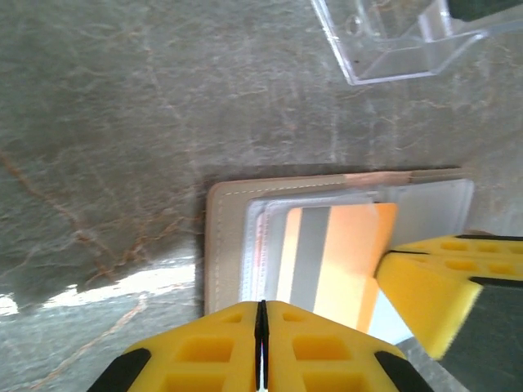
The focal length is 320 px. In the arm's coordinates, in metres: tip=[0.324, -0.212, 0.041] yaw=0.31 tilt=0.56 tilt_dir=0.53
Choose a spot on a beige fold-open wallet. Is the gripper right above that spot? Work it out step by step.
Beige fold-open wallet: pixel (225, 245)
Going straight down, the gripper lands at: (221, 270)
Error right in the image ≈ 0.002 m
Error up in the image ≈ 0.010 m
Image right, in the arm's axes = (cos(yaw), sin(yaw)) = (cos(0.31), sin(0.31)) = (0.952, 0.305)
Image up, in the arm's axes = (-sin(yaw), cos(yaw)) = (-0.305, 0.952)
Move = error right · image right + error up · image up = 0.002 · (0.952, 0.305) + 0.010 · (-0.305, 0.952) = (-0.001, 0.010) m
Goal = tip + move = (0.324, -0.212) + (-0.001, 0.010) = (0.323, -0.202) m
Distance to move = √((-0.001)² + 0.010²) = 0.010 m
Lined up (within 0.02 m)? 0.010 < 0.02, so yes
